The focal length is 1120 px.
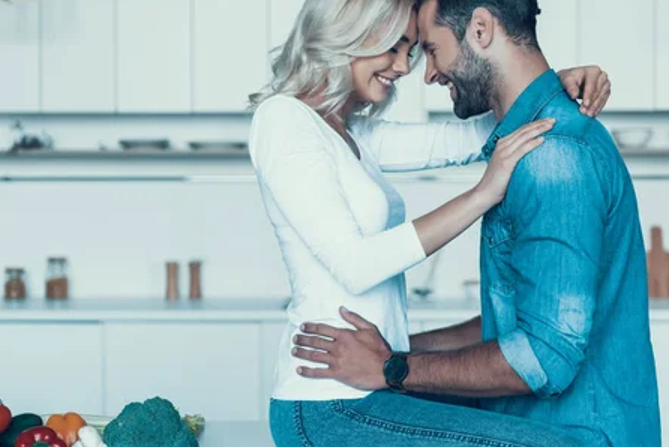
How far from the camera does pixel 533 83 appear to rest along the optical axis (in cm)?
225

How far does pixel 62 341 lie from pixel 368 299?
2.80 metres

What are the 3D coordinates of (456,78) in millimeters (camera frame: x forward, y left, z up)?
(2304, -251, 298)

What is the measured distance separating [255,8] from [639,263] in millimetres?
3021

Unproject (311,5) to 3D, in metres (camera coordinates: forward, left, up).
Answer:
(2.34, 0.05, 0.46)

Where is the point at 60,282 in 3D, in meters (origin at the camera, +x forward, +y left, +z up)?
(5.15, 1.26, -0.27)

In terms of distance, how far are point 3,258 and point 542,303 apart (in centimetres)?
382

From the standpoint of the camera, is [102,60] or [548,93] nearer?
[548,93]

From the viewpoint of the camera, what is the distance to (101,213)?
5.30 metres

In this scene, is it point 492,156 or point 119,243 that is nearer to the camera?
point 492,156

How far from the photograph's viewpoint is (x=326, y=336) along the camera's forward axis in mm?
2162

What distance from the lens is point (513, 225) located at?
2.16m

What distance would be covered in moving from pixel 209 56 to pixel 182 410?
5.05 ft

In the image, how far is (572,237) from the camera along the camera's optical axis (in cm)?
201

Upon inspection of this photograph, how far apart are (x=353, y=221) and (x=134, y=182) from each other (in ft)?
10.9

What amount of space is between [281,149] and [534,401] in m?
0.70

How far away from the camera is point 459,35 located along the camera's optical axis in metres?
2.27

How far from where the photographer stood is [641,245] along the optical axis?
2.23 m

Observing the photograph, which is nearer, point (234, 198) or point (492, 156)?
point (492, 156)

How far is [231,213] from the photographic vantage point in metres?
5.28

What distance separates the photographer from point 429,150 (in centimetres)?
280
